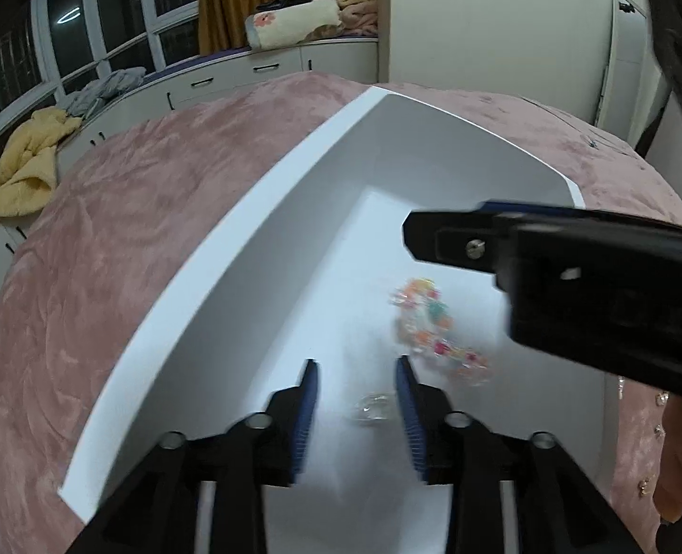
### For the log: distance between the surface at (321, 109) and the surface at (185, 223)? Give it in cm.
Around 24.3 centimetres.

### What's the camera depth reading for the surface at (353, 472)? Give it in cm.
It's 14.1 centimetres away.

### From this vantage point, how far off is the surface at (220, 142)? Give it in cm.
Approximately 34.0 centimetres.

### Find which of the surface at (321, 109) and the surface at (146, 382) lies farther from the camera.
The surface at (321, 109) is more distant.

